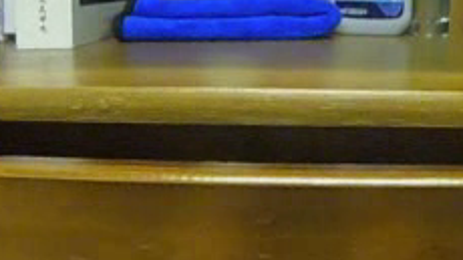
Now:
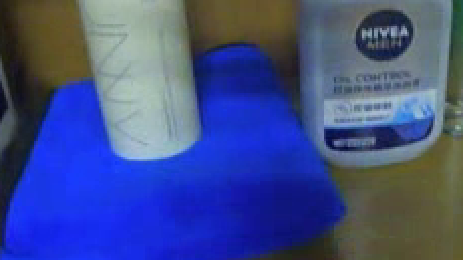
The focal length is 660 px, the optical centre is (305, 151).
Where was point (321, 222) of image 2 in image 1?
[326, 25]
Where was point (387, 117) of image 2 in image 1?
out of view
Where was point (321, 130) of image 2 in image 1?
out of view
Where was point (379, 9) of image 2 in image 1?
out of view
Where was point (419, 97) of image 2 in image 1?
out of view
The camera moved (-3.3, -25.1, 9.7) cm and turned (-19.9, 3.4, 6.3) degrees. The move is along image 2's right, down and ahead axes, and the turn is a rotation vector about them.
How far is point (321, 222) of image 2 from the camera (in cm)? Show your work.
In image 1: (326, 25)
Lens distortion: too large to triangulate
Depth ~ 24.6 cm
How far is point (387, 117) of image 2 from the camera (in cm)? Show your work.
In image 1: out of view, so can't triangulate
Depth ~ 26.9 cm
